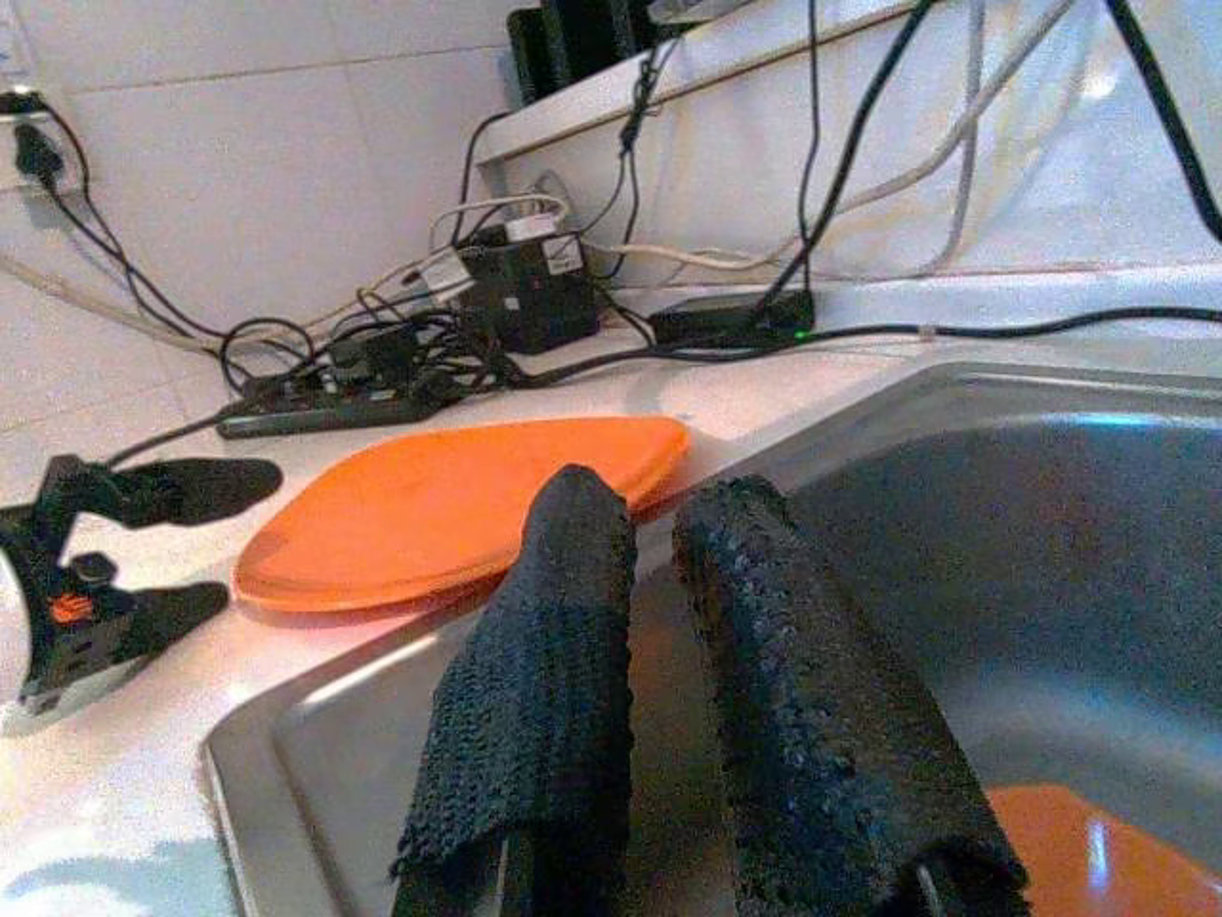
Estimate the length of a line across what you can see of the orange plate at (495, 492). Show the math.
Actual size: about 22.7 cm
Edges: (235, 569), (687, 436)
Apparent size = sqrt((687 - 235)^2 + (569 - 436)^2) = 471 px
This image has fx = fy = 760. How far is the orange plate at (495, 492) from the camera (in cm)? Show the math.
Distance = focal length * actual size / apparent size = 760 * 22.7 / 471 = 36.6 cm
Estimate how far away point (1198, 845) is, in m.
0.323
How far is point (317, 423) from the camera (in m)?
0.658
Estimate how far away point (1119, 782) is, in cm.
34.9
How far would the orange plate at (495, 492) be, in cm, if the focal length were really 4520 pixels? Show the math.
Distance = focal length * actual size / apparent size = 4520 * 22.7 / 471 = 217.8 cm
